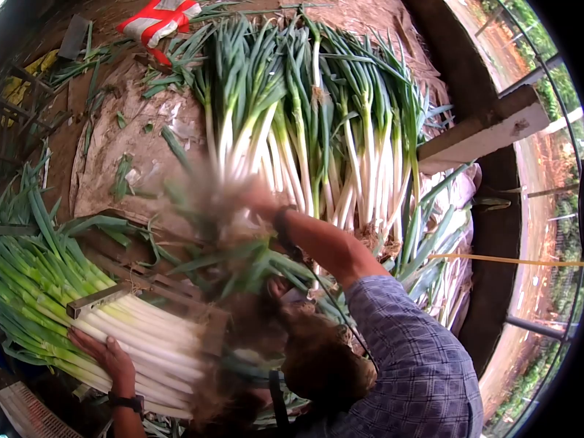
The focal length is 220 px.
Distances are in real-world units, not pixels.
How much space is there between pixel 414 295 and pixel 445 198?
37.2cm

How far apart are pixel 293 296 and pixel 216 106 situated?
668 mm

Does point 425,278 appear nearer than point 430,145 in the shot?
No

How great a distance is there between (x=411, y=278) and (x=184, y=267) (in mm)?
731

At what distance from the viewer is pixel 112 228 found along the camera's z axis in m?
0.592

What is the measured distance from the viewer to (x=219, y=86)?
0.653 metres

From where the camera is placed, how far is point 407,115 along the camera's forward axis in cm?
61.9

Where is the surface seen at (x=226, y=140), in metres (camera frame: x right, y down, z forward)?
(-0.194, -0.239, 0.629)

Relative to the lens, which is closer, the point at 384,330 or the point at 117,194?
the point at 384,330

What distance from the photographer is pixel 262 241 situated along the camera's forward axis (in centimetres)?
62.3

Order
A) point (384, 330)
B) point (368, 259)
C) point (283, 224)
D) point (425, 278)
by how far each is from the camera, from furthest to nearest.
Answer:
point (425, 278) > point (283, 224) > point (368, 259) > point (384, 330)

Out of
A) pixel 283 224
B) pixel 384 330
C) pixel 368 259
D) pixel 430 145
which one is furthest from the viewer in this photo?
pixel 430 145

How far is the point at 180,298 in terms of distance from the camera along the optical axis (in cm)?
48.7

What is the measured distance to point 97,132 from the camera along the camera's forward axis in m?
0.586

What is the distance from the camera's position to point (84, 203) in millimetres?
541

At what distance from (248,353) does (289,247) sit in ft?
1.579

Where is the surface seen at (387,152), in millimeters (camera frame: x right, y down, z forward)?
(298, -196, 624)

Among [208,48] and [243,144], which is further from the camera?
[208,48]

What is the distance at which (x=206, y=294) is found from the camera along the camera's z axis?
0.667 m

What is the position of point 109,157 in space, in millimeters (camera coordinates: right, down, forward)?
(-681, -235, 614)

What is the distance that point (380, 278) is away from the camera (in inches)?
11.50

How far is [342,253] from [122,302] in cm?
49.5

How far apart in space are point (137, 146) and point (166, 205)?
27.7 centimetres
